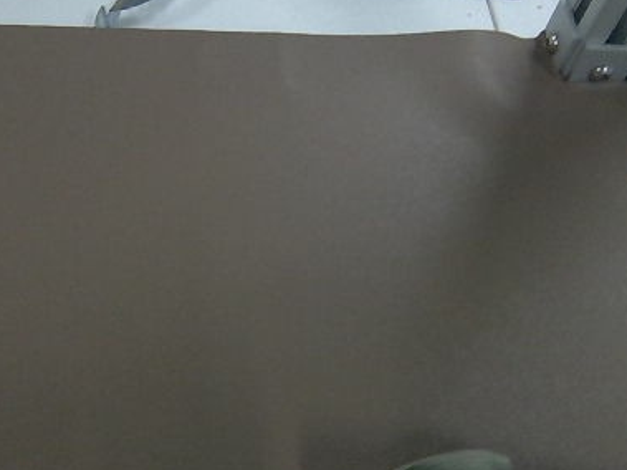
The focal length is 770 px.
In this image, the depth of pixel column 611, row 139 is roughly 357 millimeters.
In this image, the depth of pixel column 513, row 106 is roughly 359 millimeters.
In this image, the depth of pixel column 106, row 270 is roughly 279 millimeters.
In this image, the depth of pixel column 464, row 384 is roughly 276 millimeters.
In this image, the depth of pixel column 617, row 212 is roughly 333 millimeters.
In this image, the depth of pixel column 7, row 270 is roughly 272 millimeters.
